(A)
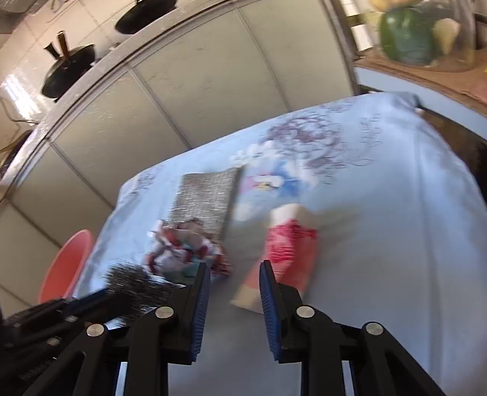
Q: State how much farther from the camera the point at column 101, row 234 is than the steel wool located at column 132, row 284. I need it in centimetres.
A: 19.9 cm
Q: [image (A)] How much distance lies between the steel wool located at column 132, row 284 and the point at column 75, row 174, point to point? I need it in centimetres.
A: 78.9 cm
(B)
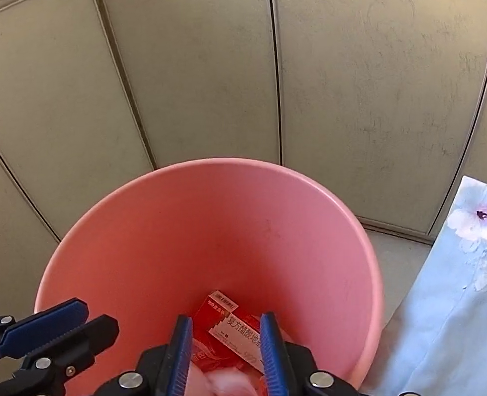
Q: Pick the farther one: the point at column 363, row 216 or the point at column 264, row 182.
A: The point at column 363, row 216
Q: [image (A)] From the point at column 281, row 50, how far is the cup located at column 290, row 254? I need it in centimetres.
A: 79.9 cm
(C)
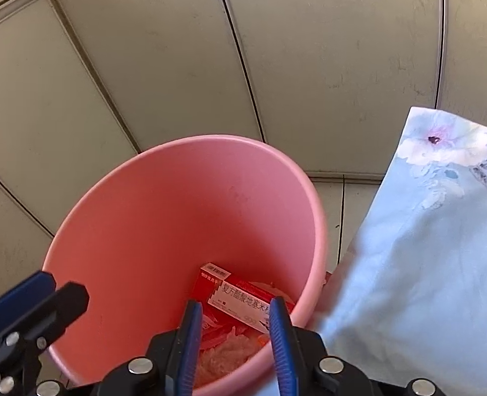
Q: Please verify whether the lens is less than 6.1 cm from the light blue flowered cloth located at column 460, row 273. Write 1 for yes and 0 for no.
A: 0
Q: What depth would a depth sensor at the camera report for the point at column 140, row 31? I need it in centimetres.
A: 57.4 cm
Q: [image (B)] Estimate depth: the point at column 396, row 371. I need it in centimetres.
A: 12.4 cm
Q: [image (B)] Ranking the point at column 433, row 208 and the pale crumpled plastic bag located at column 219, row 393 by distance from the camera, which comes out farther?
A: The point at column 433, row 208
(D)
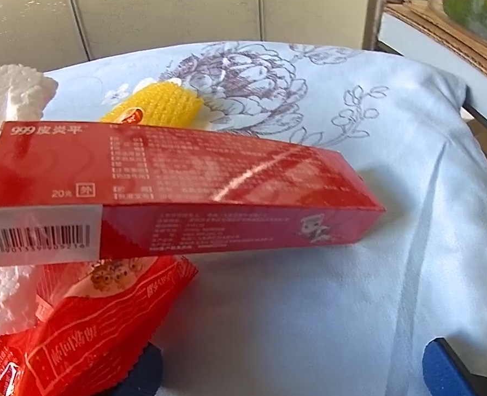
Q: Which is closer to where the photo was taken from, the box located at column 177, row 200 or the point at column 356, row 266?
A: The box located at column 177, row 200
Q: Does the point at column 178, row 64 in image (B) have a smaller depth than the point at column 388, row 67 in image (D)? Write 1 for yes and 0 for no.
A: 0
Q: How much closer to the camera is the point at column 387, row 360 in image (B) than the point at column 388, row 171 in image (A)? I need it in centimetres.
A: 6.0 cm
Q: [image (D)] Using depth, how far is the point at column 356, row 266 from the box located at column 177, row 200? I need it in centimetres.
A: 8.0 cm
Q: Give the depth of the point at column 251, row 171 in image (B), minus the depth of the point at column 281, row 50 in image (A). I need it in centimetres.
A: -46.0 cm
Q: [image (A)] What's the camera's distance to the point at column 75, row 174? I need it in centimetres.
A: 70.3 cm
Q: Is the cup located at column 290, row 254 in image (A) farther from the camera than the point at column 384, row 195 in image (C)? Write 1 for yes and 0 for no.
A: 0
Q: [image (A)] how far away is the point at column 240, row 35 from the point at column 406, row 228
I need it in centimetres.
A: 76.2 cm
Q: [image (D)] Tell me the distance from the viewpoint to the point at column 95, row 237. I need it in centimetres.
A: 8.4 cm
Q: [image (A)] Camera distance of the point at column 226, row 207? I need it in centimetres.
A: 26.0 cm
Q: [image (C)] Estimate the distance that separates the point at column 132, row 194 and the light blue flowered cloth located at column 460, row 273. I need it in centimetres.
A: 27.9 cm
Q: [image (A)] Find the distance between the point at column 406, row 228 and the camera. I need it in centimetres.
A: 14.8 cm
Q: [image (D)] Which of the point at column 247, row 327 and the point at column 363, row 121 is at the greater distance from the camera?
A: The point at column 363, row 121
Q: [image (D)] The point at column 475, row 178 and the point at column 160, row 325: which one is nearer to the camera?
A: The point at column 160, row 325
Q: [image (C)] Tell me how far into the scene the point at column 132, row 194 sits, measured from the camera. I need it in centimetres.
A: 28.7 cm
